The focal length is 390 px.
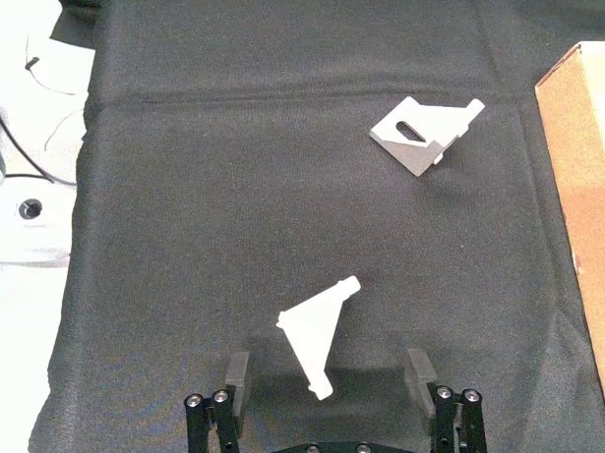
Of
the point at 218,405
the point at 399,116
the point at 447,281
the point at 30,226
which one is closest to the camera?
the point at 218,405

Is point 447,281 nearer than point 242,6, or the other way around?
point 447,281

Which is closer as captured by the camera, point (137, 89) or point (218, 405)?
point (218, 405)

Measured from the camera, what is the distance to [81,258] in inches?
7.99

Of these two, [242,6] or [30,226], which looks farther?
[30,226]

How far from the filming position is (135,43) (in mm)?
240

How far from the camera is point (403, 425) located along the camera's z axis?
0.191 metres

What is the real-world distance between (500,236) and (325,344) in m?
0.119

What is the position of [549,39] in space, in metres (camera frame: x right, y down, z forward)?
(0.170, -0.129, 0.266)

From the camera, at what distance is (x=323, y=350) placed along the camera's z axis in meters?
0.195

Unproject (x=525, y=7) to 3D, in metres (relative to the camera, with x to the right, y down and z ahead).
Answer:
(0.157, -0.154, 0.272)

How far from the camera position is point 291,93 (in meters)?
0.237

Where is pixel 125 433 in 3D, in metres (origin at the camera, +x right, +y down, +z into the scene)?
(-0.084, 0.098, 0.181)

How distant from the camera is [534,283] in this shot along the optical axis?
216 mm

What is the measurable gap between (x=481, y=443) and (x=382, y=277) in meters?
0.101

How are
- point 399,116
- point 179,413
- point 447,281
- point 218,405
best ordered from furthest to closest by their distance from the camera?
point 399,116, point 447,281, point 179,413, point 218,405

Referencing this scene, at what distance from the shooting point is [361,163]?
22.8 cm

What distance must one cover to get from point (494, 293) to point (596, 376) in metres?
0.067

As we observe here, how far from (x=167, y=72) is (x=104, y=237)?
0.107 meters

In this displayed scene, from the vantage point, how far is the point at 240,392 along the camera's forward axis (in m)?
0.138

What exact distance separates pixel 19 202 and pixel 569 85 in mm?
788

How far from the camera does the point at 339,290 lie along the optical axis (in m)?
0.203

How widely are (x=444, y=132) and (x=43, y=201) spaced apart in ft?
2.332
